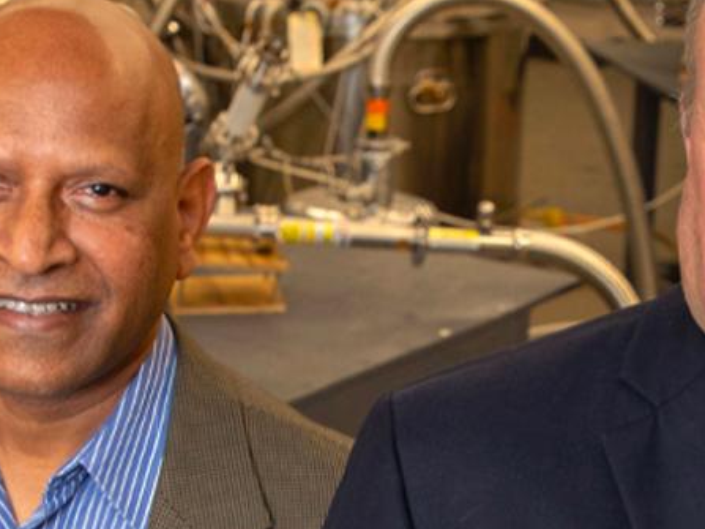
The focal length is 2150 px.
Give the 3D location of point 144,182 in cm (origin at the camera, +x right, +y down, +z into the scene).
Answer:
(-14, -6, 148)

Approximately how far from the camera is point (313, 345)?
103 inches

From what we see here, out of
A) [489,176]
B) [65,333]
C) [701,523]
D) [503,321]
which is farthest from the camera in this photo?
[489,176]

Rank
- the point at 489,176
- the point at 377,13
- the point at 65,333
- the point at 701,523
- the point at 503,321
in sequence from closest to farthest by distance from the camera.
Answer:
the point at 701,523 → the point at 65,333 → the point at 503,321 → the point at 377,13 → the point at 489,176

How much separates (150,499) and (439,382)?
35 centimetres

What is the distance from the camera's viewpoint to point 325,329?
8.73 feet

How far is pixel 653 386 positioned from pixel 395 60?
3362 mm

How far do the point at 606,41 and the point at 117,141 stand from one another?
3.01m

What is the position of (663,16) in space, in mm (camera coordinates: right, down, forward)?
(537, -429, 3693)

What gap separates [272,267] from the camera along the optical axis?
2.73 meters

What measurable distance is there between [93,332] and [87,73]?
0.17 metres

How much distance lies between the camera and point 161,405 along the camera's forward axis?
1.50 metres

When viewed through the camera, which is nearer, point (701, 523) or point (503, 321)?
point (701, 523)

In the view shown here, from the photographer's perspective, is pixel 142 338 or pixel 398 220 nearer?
pixel 142 338

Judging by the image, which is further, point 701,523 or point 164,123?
point 164,123

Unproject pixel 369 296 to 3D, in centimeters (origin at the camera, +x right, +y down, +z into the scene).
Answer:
(2, 4, 279)

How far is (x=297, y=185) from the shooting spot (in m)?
4.53

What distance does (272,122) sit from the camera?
3.94 m

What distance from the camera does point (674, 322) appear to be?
1189 millimetres

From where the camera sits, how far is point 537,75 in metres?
7.08

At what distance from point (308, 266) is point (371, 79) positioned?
0.27m

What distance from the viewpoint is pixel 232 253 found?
2.75 metres

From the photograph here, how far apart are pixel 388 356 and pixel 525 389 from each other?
1402 mm
